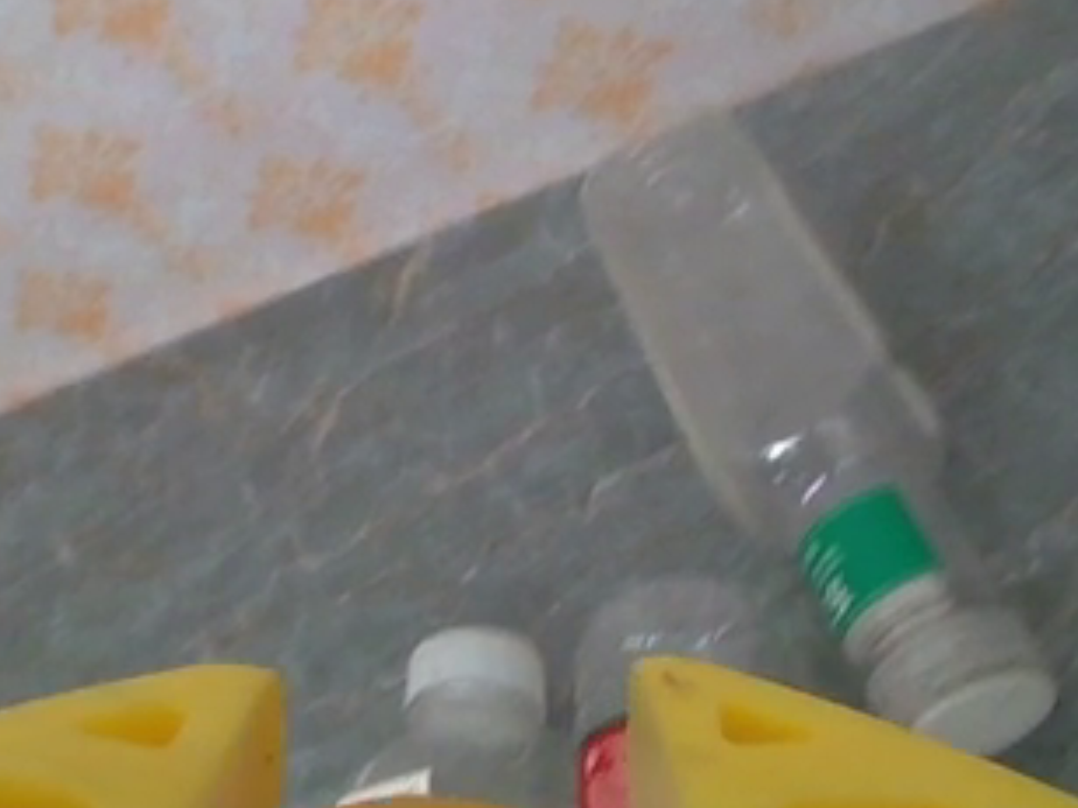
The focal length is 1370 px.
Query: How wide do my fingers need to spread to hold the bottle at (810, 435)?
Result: 0.060 metres.
